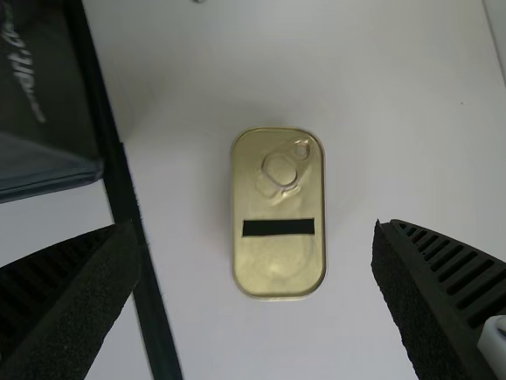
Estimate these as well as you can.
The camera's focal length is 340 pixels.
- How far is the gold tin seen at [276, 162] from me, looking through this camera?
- 19.6 centimetres
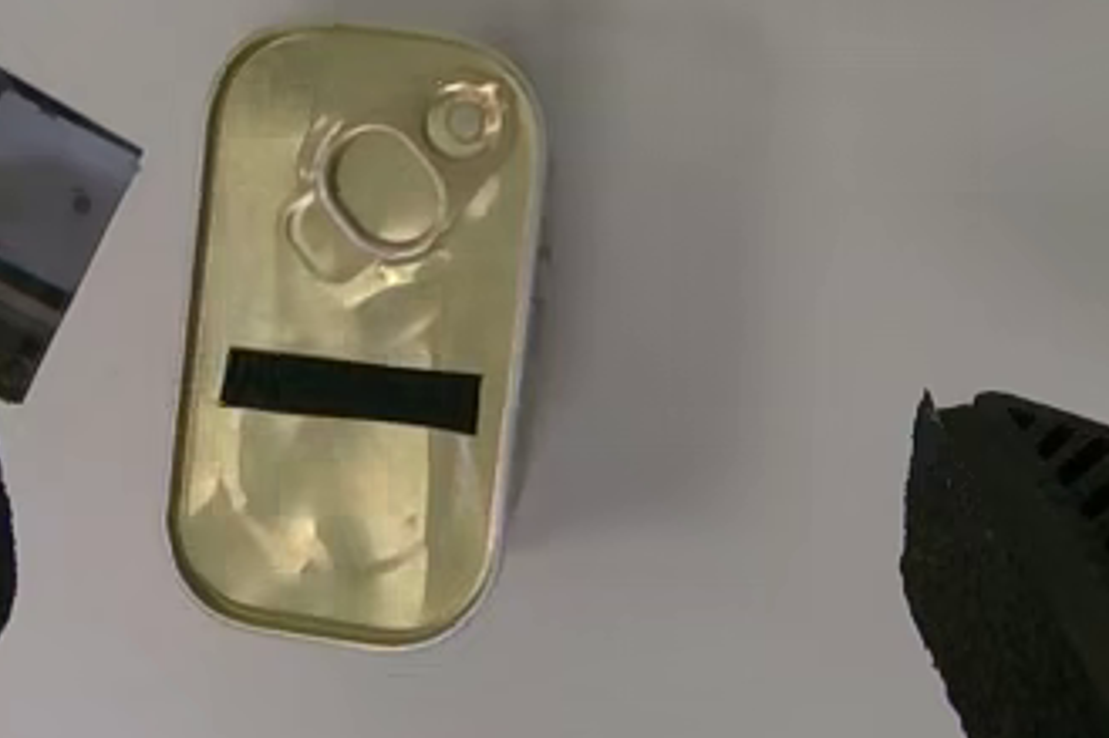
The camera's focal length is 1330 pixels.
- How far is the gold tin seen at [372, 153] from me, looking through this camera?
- 21.6 centimetres
